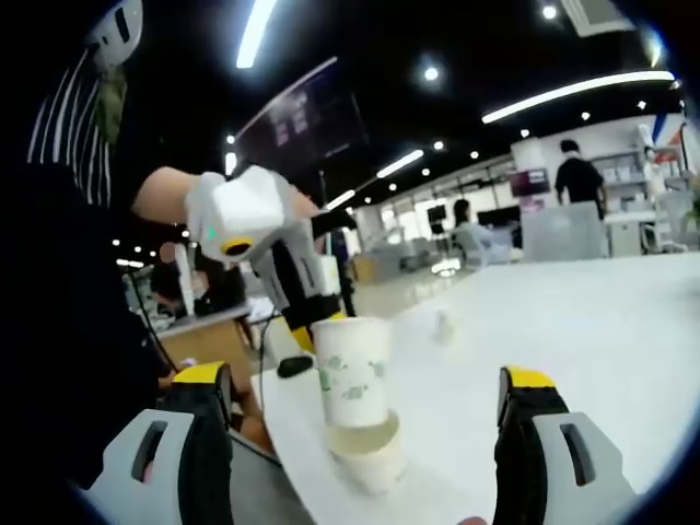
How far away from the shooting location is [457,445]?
20.4 cm

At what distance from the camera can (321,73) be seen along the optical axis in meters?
0.53

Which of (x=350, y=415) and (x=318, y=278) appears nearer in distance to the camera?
(x=350, y=415)

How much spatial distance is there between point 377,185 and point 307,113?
16.221 ft

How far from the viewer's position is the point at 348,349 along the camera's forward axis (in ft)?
0.51

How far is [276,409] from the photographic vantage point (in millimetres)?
364

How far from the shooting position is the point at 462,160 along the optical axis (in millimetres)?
4654

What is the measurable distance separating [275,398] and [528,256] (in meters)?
1.21

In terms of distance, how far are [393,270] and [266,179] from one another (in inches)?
199.35

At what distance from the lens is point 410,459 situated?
0.20m

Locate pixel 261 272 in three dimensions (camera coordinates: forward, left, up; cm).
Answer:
(21.6, 9.9, -0.6)

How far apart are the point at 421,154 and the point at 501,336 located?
463.4cm

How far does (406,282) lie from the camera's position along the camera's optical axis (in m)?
4.67

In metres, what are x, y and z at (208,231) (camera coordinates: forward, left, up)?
(0.146, 0.116, 0.027)

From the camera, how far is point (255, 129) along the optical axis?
2.365ft

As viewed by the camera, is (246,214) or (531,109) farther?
(531,109)

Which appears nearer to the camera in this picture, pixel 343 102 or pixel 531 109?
pixel 343 102
